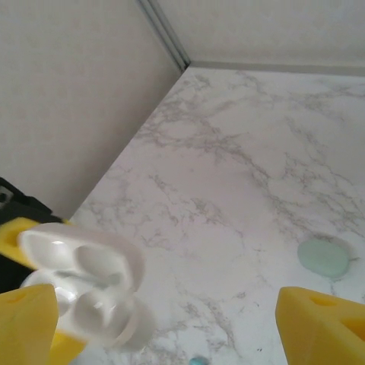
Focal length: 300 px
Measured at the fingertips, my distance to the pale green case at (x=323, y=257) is 37 centimetres.
